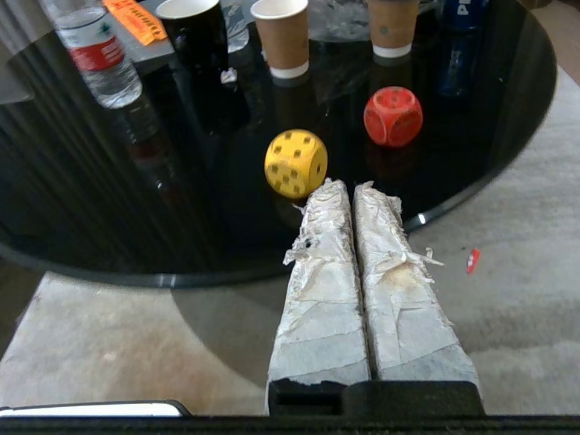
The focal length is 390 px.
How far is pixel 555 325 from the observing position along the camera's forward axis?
0.696m

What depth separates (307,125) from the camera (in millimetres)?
499

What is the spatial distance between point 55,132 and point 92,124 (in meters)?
0.053

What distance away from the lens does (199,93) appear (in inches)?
23.17

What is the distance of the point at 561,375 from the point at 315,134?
1.972 ft

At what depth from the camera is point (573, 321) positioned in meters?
0.694

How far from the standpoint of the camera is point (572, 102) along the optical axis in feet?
3.629

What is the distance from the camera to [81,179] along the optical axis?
0.494 m

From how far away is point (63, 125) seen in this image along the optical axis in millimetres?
587

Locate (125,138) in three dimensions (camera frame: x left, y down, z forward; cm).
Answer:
(22.3, -10.8, 54.2)

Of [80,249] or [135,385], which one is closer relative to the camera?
[80,249]

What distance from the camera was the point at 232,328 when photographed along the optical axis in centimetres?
80.6

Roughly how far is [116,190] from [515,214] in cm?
84.0

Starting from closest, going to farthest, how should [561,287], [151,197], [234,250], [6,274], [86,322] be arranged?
[234,250] < [151,197] < [561,287] < [86,322] < [6,274]

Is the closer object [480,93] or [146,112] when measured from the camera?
[480,93]

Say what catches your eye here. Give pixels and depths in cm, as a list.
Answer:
- red die (393,116): 41.3 cm
- small red scrap (472,261): 81.4 cm
- yellow die (296,163): 37.9 cm

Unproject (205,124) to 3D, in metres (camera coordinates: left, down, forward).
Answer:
(0.114, -0.125, 0.534)

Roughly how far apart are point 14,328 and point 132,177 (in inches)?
26.19
